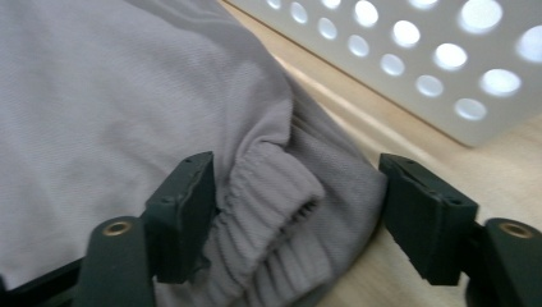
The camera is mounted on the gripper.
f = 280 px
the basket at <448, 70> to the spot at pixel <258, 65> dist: 63 mm
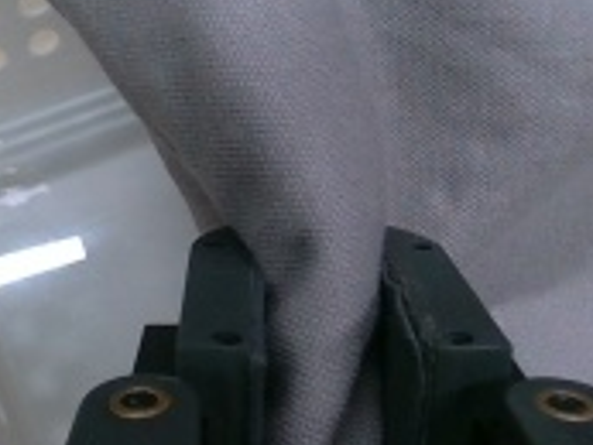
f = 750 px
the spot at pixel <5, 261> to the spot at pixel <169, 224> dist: 46 mm
